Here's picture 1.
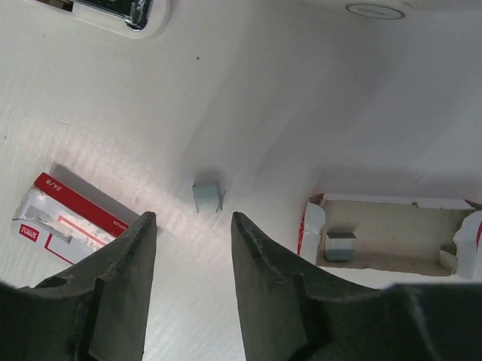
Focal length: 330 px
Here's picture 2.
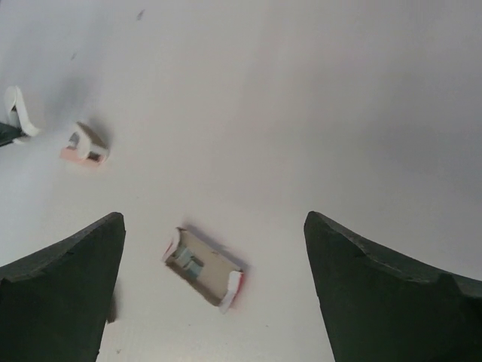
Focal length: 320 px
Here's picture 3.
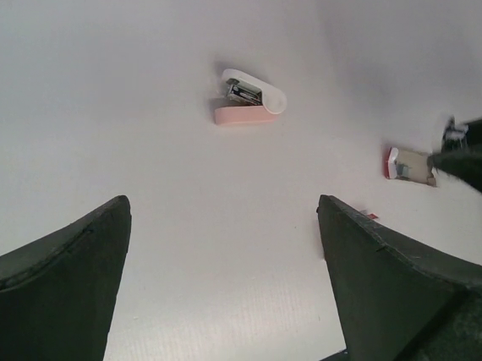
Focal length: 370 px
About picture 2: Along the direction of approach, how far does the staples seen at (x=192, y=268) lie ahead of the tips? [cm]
It's 4 cm.
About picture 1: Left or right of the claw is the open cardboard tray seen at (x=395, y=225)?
For the open cardboard tray seen at (x=395, y=225), it's right.
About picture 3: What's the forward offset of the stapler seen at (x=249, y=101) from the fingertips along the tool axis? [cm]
Looks like 18 cm.
